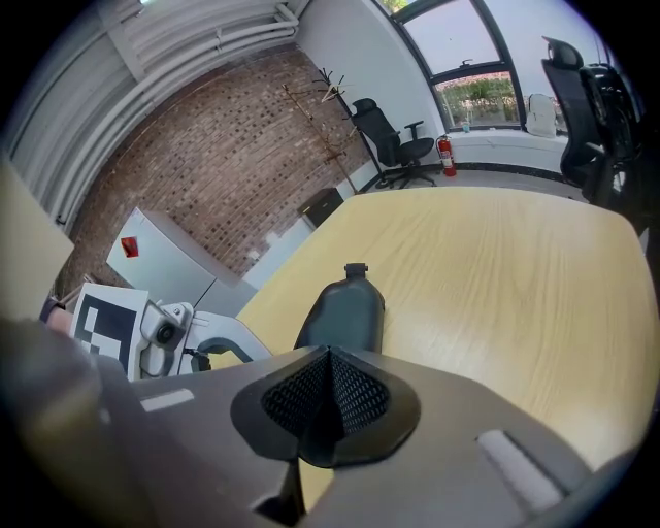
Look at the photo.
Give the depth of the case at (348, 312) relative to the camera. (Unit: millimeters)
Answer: That's 131 mm.
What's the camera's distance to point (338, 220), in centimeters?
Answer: Around 37.7 cm.
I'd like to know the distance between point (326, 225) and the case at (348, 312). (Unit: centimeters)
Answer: Roughly 30.3 cm in a straight line.
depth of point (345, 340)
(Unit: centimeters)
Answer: 12.0 cm or so.
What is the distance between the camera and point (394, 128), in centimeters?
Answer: Its depth is about 144.2 cm.
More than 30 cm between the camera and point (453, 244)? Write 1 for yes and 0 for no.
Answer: 0
